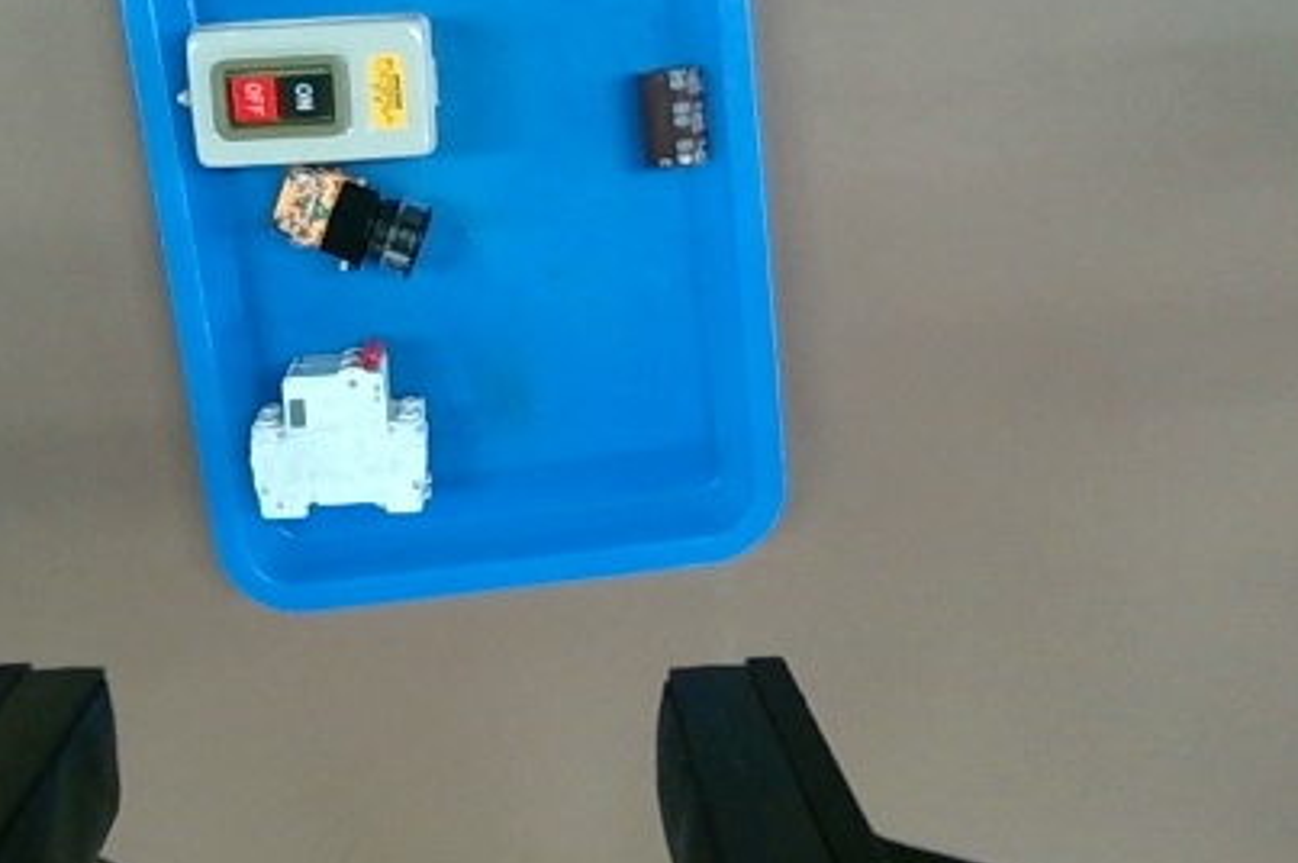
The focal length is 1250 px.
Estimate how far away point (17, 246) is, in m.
0.574
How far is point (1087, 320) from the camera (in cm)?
59.0
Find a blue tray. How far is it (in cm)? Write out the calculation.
Pixel: (581, 323)
Edge pixels: (164, 254), (762, 181)
Span in pixels = sqrt((762 - 164)**2 + (254 - 181)**2) = 602 px
Physical span ~ 26.3 cm
Depth = focal length * physical span / span in pixels = 1250 * 26.3 / 602 = 54.6 cm
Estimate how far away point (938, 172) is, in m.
0.574
